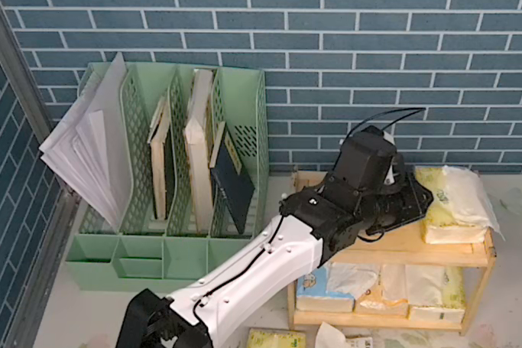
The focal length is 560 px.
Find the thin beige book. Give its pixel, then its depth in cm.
(160, 131), 101.3 cm
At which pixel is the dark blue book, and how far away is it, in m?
(230, 173), 1.107 m
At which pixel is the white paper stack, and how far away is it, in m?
(90, 155), 0.929 m
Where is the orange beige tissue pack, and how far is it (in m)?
(374, 300), 0.960 m
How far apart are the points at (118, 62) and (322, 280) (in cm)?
53.8
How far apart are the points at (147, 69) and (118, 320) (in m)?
0.466
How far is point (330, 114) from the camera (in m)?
1.148
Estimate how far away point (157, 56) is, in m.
1.045
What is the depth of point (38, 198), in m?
1.156
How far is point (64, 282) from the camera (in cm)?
105.0
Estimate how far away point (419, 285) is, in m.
0.979
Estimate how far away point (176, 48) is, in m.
1.033
